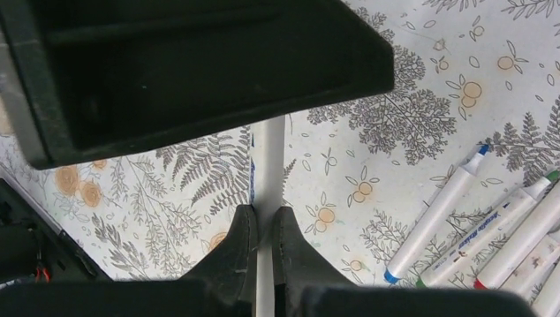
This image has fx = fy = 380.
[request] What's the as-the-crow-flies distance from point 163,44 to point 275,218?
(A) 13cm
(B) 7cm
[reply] (B)
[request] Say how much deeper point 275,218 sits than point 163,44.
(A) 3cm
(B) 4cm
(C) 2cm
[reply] (B)
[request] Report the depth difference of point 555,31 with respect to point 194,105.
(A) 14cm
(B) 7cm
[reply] (A)
